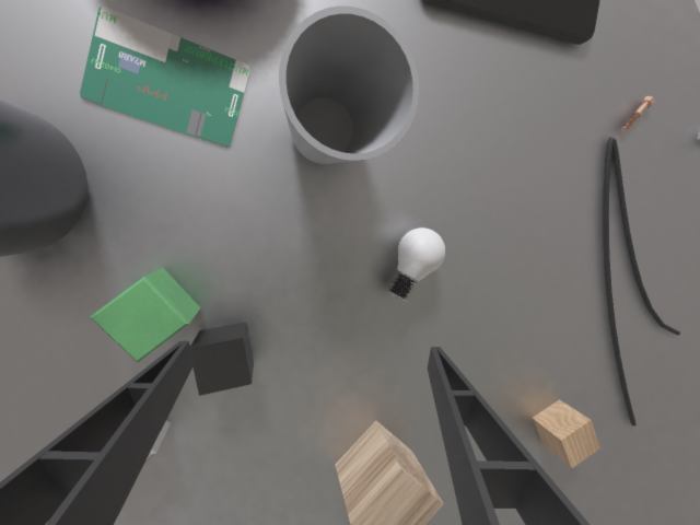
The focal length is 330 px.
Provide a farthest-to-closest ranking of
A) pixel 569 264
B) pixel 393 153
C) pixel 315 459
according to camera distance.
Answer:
pixel 569 264 > pixel 315 459 > pixel 393 153

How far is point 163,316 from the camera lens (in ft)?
0.621

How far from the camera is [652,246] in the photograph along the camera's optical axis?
313 mm

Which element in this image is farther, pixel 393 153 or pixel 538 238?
pixel 538 238

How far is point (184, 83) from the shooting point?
20.6cm

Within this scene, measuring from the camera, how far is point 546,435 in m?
0.300

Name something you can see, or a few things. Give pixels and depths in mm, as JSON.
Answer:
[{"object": "card", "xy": [163, 79], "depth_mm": 203}, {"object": "cup", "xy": [347, 85], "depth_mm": 203}, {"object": "bulb", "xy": [417, 259], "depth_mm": 227}, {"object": "block", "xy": [147, 314], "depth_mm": 187}, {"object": "cube", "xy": [222, 358], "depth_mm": 204}]

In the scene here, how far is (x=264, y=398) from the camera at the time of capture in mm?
247

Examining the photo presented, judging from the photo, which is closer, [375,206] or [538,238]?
[375,206]

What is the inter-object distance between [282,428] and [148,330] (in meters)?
0.126

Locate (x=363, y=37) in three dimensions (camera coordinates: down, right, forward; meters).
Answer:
(-0.108, 0.007, 0.160)

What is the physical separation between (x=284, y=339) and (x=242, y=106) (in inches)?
6.36

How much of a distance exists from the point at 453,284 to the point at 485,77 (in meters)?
0.160

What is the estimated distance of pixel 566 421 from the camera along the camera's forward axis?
0.954 feet

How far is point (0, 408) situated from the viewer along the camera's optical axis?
20.8 cm

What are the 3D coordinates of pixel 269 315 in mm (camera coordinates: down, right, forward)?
(38, -58, 239)

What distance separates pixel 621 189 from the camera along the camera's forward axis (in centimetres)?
29.0

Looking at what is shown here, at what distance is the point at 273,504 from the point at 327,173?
0.258 meters
